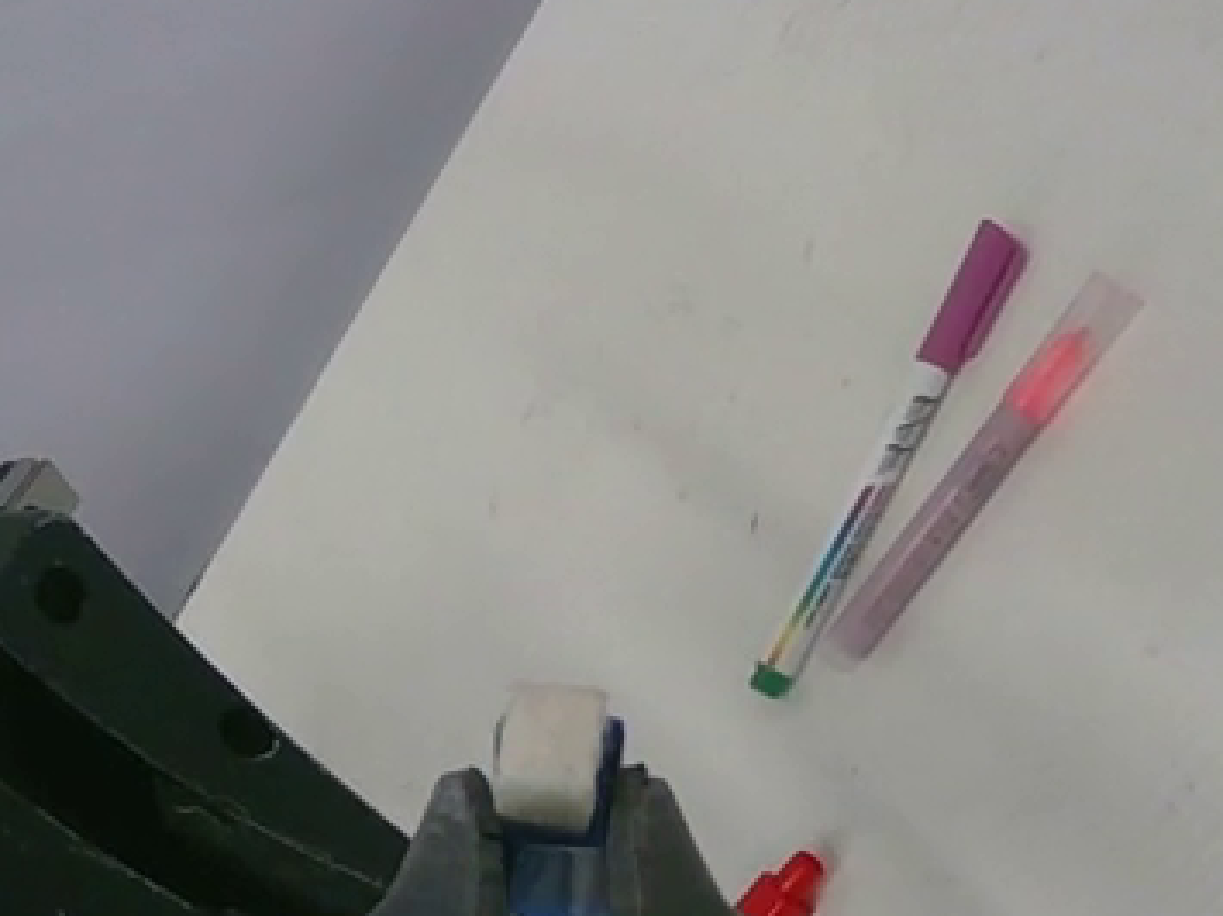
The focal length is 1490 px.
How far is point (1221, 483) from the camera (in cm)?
33.5
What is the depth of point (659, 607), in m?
0.457
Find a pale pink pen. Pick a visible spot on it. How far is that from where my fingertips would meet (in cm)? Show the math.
Where the fingertips would meet: pixel (568, 800), depth: about 14.9 cm
Pale pink pen: pixel (1100, 315), depth: about 36.6 cm
Forward = object depth - fingertip depth = 36.6 - 14.9 = 21.7 cm
Right of the fingertips: about 12.9 cm
Down from the fingertips: about -9.4 cm
Straight-line distance = sqrt(forward^2 + right^2 + down^2) = sqrt(21.7^2 + 12.9^2 + (-9.4)^2) = 26.9 cm
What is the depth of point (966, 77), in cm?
43.2
